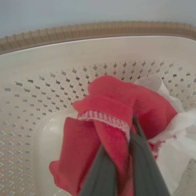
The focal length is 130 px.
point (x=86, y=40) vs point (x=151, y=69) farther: Point (x=151, y=69).
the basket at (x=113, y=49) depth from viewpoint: 14.4 centimeters.
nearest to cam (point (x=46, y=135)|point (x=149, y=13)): Point (x=149, y=13).
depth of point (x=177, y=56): 13.0 centimeters.
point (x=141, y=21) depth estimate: 12.2 centimeters.
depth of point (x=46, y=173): 22.1 centimeters.
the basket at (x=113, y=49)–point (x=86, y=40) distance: 3.0 centimeters.
